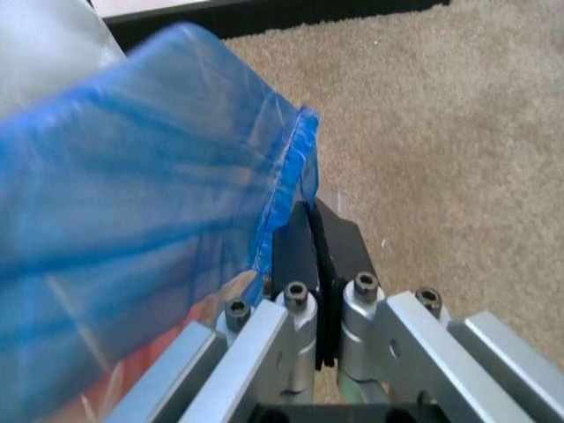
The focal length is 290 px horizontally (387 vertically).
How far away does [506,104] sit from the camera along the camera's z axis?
39.0 cm

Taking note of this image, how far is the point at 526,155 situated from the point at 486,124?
0.05m

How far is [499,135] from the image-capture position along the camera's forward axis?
37.4cm

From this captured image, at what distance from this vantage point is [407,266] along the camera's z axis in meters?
0.32

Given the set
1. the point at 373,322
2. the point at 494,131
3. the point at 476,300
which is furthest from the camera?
the point at 494,131

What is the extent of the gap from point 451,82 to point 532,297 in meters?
0.24

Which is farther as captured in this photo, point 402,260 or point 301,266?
point 402,260

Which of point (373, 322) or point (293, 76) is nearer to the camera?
point (373, 322)

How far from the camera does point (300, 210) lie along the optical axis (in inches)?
5.13

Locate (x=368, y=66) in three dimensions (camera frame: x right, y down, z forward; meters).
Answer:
(0.136, -0.167, 0.432)

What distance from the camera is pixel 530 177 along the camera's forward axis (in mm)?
349

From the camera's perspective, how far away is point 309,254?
106 mm

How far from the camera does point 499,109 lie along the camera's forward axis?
388 mm

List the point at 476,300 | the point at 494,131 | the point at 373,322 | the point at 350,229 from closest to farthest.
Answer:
the point at 373,322, the point at 350,229, the point at 476,300, the point at 494,131

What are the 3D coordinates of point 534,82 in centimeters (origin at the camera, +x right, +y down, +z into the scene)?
(36.2, -13.9, 40.0)

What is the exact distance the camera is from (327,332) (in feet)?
0.32

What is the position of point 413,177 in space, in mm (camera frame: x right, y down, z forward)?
(171, -34, 361)

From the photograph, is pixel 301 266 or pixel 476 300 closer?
pixel 301 266

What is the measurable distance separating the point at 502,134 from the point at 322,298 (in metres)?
0.41

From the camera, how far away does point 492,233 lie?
12.87 inches

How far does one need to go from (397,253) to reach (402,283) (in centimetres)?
2.7

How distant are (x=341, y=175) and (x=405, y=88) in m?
0.15

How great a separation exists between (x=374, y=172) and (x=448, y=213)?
0.09m
